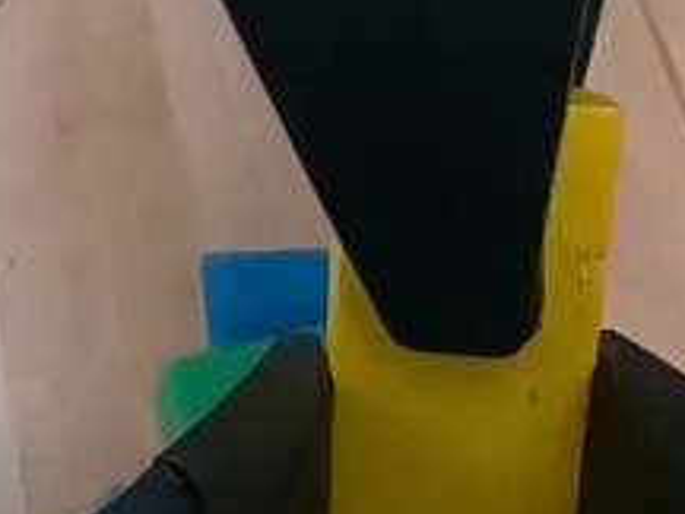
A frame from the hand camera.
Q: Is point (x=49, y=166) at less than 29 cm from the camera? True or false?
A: true
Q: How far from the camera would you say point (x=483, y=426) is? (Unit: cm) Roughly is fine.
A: approx. 9 cm
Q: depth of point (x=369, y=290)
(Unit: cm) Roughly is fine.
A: approx. 9 cm
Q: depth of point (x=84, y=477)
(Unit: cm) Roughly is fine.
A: approx. 21 cm
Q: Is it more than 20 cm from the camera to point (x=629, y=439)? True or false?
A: false
